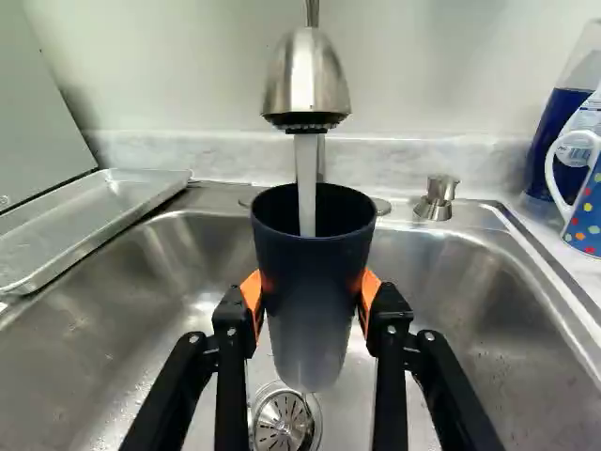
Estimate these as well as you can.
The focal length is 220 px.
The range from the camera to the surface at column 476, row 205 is 14.2 in.
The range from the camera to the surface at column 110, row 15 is 14.2 in.
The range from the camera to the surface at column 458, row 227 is 12.3 in.
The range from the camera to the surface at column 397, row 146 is 14.9 in.
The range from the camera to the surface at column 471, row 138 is 14.2 in.
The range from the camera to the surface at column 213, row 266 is 16.5 in.
